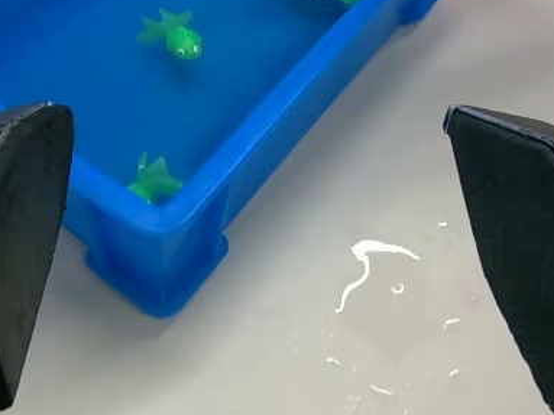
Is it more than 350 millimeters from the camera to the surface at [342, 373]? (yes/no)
No.
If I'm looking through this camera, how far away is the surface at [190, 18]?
283 millimeters.
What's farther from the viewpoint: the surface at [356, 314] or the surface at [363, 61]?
The surface at [363, 61].
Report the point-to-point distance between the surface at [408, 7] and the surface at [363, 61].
51 millimeters.
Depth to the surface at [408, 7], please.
313 millimeters.
